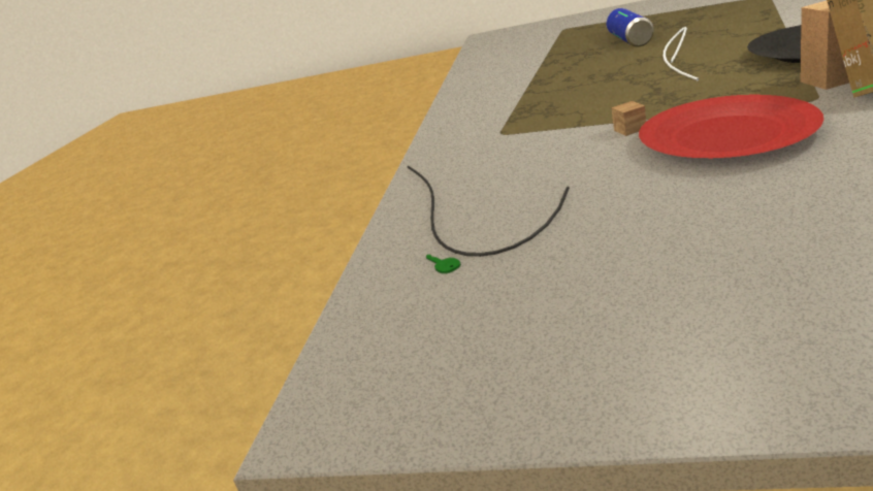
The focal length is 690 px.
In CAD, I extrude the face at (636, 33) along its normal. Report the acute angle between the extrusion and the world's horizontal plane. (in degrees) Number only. 0
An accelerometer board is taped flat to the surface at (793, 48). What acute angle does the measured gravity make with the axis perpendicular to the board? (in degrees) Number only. 1
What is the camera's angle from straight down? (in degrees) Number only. 63
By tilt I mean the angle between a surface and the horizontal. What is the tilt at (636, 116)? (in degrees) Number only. 90
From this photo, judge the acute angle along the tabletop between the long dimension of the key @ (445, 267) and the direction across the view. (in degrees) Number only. 55
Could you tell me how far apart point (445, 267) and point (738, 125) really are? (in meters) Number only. 0.43
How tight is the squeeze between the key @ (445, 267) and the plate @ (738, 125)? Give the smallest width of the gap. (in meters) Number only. 0.28
